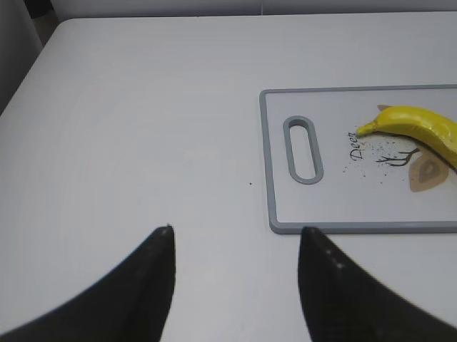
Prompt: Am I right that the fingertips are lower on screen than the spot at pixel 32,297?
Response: No.

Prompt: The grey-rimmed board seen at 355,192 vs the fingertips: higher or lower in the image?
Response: Higher.

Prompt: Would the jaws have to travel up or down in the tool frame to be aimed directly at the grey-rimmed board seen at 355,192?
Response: Down.

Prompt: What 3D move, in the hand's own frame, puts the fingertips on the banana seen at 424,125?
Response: 22.5 cm to the right / 3.5 cm down / 30.6 cm forward.

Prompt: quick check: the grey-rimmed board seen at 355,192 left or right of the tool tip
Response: Right.

